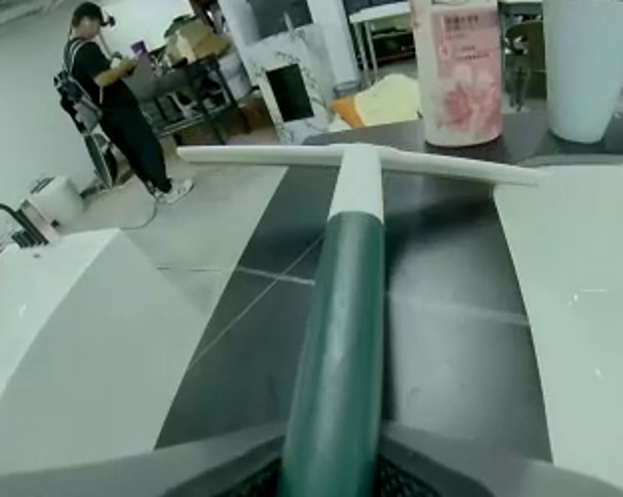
[request] Compute the depth of the squeegee at (338, 348) in camera coordinates. Use centimetres.
[reply] 8 cm
[request] I'm wondering how far the squeegee at (338, 348) is from point (384, 2). Use centimetres.
[reply] 299 cm
[request] Find the depth of point (374, 46). Use centimetres.
[reply] 242 cm
